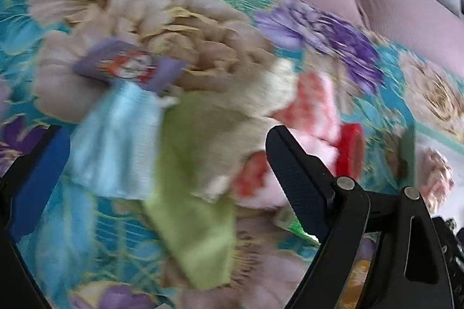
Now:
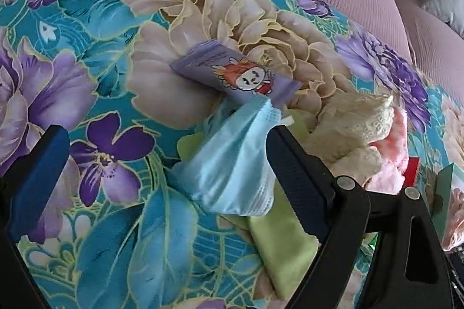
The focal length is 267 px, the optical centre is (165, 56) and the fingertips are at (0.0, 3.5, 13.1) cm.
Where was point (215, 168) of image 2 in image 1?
[89, 153]
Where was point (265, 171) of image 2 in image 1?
[136, 152]
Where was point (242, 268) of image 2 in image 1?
[144, 254]
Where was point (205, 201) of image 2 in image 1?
[87, 185]
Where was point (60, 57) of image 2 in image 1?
out of view
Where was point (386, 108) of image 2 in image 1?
[279, 73]
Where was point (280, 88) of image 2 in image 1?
[165, 71]
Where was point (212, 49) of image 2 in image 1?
[110, 45]
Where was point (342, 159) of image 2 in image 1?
[222, 134]
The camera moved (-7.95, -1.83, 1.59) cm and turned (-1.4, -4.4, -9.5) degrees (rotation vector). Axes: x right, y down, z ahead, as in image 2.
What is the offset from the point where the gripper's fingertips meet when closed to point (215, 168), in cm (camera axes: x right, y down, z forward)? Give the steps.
Match in image 1: (89, 153)
Lens distortion: too large to triangulate
Depth ≈ 15.3 cm
Right of the camera ≈ 3.1 cm
Down from the camera ≈ 7.0 cm
Offset = (right, down, depth) - fingertips = (3.1, 7.0, 15.3) - (0.0, 3.5, 13.1) = (3.1, 3.5, 2.2) cm
Is that point where the fingertips would close? no
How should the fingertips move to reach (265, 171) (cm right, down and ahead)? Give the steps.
Match in image 1: (136, 152)
Lens distortion: too large to triangulate
Depth ≈ 15.0 cm
Right of the camera ≈ 6.4 cm
Down from the camera ≈ 7.3 cm
Offset = (right, down, depth) - fingertips = (6.4, 7.3, 15.0) - (0.0, 3.5, 13.1) = (6.4, 3.8, 1.9) cm
Is that point where the fingertips would close? no
